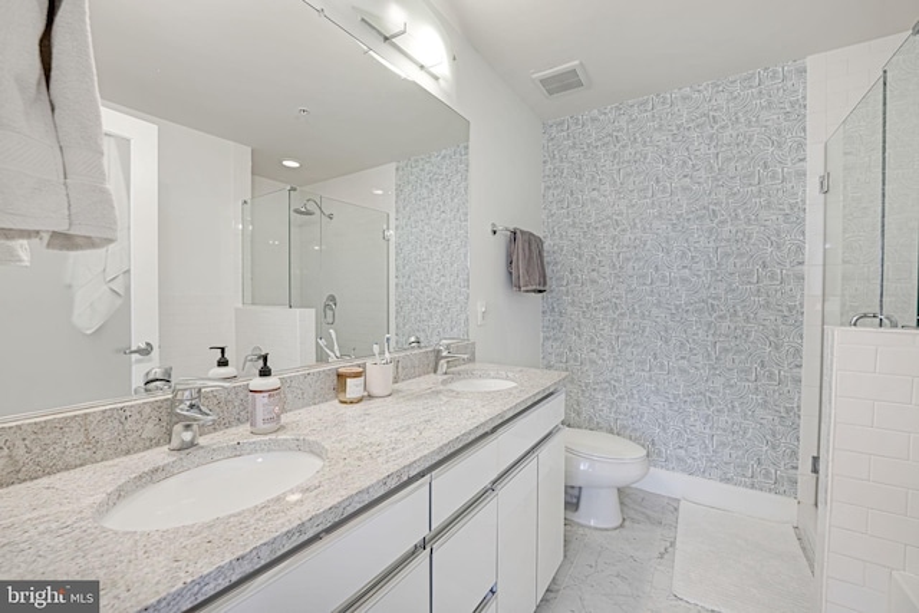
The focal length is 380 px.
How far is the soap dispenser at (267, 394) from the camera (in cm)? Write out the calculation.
Opposite edges: (264, 353), (266, 434)
Physical size ≈ 19.1 cm
Apparent size = sqrt((266 - 264)^2 + (434 - 353)^2) = 81 px
Depth = focal length * physical size / apparent size = 380 * 19.1 / 81 = 89.6 cm
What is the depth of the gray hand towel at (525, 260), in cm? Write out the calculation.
Opposite edges: (527, 230), (527, 293)
Physical size ≈ 36.7 cm
Apparent size = 293 - 230 = 63 px
Depth = focal length * physical size / apparent size = 380 * 36.7 / 63 = 221.4 cm
